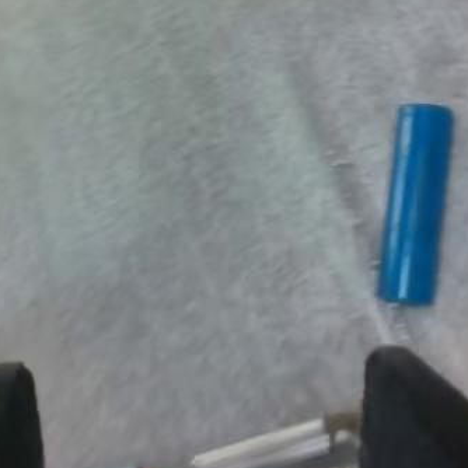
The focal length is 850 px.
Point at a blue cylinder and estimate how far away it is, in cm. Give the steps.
Pixel: (409, 247)
Edges: (404, 303), (426, 104)
Apparent span = sqrt((426 - 404)**2 + (303 - 104)**2) = 200 px
Real span ~ 6.5 cm
Distance from the camera = focal length * real span / apparent span = 850 * 6.5 / 200 = 27.6 cm
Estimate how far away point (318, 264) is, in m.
0.305
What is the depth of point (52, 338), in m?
0.368
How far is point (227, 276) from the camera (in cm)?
32.5
